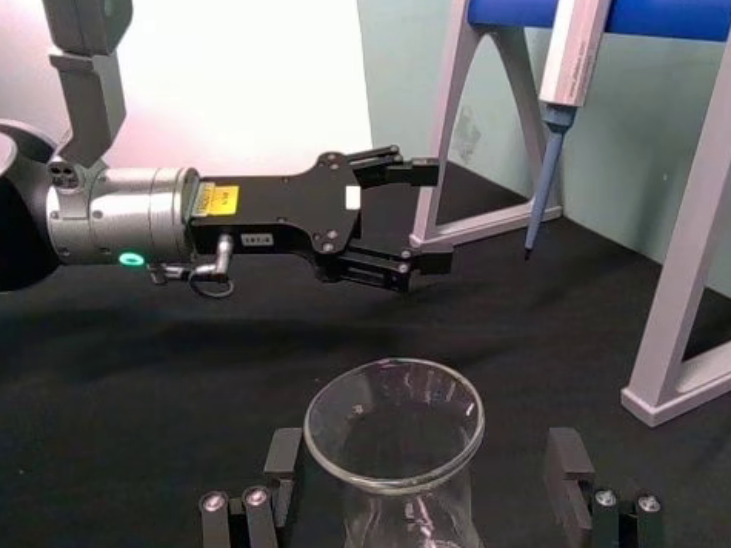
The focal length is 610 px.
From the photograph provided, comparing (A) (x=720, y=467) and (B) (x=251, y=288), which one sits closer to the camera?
(A) (x=720, y=467)

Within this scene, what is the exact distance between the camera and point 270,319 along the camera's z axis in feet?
1.615

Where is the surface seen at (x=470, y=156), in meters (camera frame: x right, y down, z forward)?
(0.138, -0.156, 0.790)

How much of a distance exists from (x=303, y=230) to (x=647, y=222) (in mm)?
335

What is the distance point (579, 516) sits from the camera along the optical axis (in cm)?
13.6

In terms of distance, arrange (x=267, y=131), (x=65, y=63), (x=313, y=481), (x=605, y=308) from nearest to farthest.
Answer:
(x=65, y=63)
(x=313, y=481)
(x=605, y=308)
(x=267, y=131)

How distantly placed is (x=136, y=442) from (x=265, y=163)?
0.767 m

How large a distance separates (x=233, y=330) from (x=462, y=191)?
35.7cm

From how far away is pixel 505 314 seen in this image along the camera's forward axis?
1.520ft

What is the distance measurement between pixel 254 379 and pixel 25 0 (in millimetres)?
771

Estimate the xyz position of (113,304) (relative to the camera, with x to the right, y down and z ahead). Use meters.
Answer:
(-0.222, 0.026, 0.547)

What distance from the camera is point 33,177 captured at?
1.115 ft

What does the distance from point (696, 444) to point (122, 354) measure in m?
0.393

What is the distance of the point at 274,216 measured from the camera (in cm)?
34.4

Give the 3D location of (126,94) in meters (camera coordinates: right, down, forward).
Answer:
(-0.377, -0.285, 0.969)

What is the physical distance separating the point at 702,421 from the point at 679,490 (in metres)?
0.059

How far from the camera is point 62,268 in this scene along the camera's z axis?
62.5 cm

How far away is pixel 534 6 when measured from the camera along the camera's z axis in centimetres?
41.9

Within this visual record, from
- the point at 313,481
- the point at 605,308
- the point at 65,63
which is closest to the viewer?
the point at 65,63

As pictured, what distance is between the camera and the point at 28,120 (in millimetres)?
947

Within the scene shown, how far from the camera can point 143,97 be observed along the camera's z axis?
97.8cm

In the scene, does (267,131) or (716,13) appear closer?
(716,13)

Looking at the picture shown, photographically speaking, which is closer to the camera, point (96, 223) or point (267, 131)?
point (96, 223)
